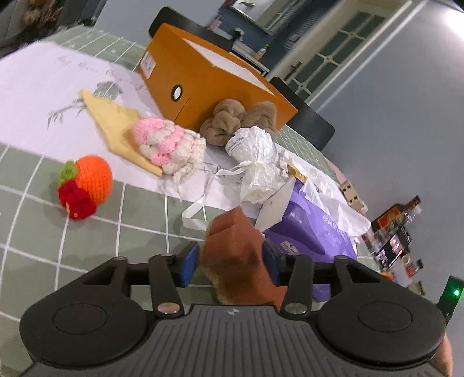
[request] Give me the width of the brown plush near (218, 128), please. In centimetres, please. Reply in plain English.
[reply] To grasp the brown plush near (218, 128), the gripper must open about 4.0 centimetres.
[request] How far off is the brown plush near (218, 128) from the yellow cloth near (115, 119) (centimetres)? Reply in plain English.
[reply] The actual distance between the yellow cloth near (115, 119) and the brown plush near (218, 128) is close to 14.6 centimetres.
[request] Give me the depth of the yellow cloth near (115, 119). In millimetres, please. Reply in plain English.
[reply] The range from the camera to the yellow cloth near (115, 119) is 233 millimetres.
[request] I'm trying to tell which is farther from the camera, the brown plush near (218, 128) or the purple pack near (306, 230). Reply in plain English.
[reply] When the brown plush near (218, 128) and the purple pack near (306, 230) are compared by camera distance, the farther is the brown plush.
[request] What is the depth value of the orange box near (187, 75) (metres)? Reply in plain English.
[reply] From the lens, the orange box near (187, 75) is about 0.271 metres away.
